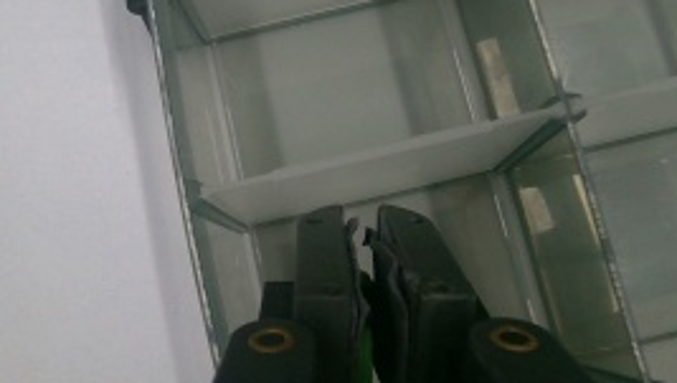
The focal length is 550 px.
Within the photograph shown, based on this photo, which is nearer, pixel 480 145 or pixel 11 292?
pixel 480 145

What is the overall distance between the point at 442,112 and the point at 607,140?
0.125ft

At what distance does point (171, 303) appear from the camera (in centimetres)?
13.0

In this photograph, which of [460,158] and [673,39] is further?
[673,39]

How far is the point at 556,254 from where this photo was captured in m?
0.110

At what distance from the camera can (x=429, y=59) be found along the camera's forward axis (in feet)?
0.455

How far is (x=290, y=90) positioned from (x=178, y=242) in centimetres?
4.6

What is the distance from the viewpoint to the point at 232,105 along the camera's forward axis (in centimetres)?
13.8

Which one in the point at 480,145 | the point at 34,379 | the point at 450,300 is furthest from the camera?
the point at 34,379

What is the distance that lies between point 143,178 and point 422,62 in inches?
2.95

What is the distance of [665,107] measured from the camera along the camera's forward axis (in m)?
0.108

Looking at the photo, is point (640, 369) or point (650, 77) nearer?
point (640, 369)

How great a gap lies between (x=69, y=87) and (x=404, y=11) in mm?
87

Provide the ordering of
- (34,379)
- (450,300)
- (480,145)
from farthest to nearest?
(34,379)
(480,145)
(450,300)

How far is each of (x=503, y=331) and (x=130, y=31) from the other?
0.121 metres

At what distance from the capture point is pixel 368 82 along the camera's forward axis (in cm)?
13.8

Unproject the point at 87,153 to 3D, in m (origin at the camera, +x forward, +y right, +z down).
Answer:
(0.136, -0.063, -0.010)

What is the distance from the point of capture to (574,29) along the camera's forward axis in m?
0.140

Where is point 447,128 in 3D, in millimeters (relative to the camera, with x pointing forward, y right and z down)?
(136, 26, -15)

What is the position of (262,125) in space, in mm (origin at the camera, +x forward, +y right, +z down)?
(137, -19, -16)

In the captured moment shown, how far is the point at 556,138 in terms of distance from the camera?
0.098m

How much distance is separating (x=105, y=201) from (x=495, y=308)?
97 millimetres

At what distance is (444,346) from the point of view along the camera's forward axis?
0.069 meters
